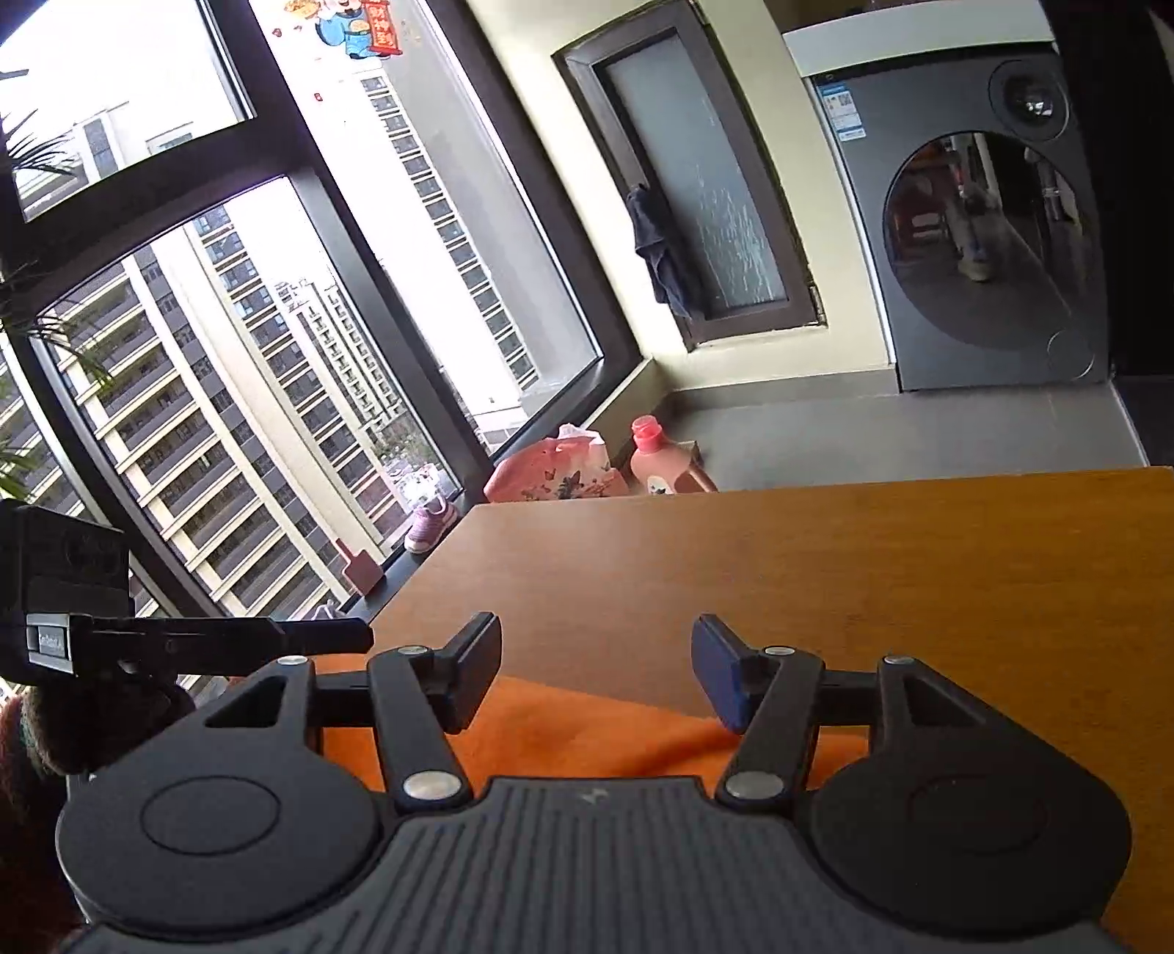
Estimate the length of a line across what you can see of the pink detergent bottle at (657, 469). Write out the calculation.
Real size ≈ 11.6 cm
Endpoints: (641, 483), (684, 448)
Apparent size = √((684 − 641)² + (483 − 448)²) = 55 px
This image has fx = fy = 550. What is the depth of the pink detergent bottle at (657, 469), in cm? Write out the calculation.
Distance from the camera = focal length × real size / apparent size = 550 × 11.6 / 55 = 116.0 cm
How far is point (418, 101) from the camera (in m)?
1.227
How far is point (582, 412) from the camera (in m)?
1.559
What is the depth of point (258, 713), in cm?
7.0
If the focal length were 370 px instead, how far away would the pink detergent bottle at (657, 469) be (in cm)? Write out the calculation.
Distance from the camera = focal length × real size / apparent size = 370 × 11.6 / 55 = 78.0 cm
